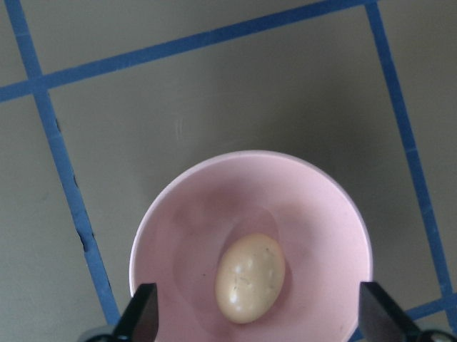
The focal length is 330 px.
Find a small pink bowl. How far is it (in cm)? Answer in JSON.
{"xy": [238, 194], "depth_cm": 22.0}
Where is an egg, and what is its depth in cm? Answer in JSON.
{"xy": [251, 268], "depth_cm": 20.5}
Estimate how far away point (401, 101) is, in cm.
24.2
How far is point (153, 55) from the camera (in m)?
0.225
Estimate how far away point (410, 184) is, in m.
0.245
